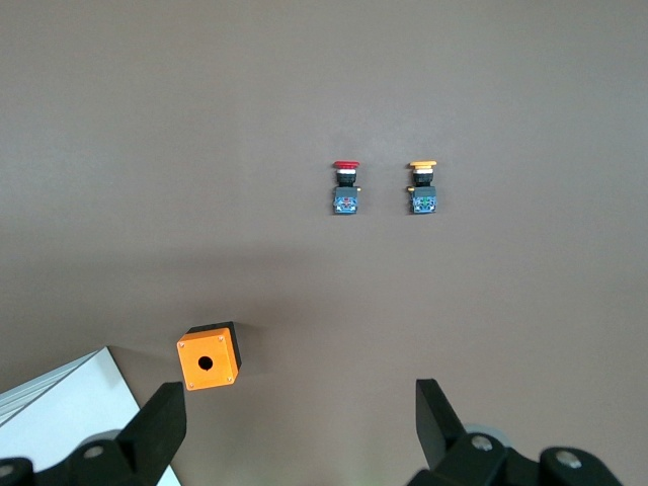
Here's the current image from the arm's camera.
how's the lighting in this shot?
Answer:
it's fairly soft and even, with some faint shadows on the left side.
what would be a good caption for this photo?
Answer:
a robot gripper hovers over two small push buttons and an orange box.
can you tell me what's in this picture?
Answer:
it's a view past two black gripper fingers onto a plain grey-brown surface, with a red-capped and a yellow-capped button, an orange and black box with a dark hole, and something white in the lower left corner.
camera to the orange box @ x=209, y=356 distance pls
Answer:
0.574 metres.
